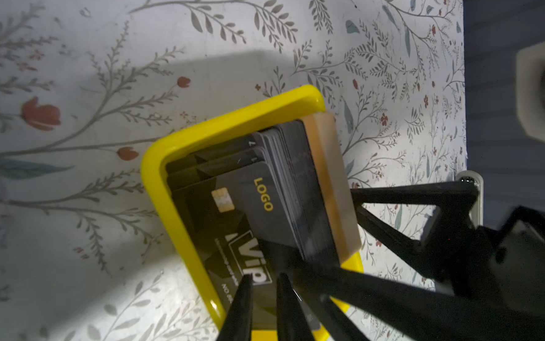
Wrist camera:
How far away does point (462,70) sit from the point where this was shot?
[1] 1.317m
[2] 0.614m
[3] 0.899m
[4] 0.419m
[4] 0.419m
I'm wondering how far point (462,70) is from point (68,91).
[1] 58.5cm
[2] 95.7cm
[1] 58.5cm
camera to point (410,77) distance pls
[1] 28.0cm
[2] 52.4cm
[1] 28.0cm
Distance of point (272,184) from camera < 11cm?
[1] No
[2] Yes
[2] Yes
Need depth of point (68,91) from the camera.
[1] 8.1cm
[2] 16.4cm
[1] 8.1cm
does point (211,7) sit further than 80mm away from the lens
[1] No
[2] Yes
[2] Yes
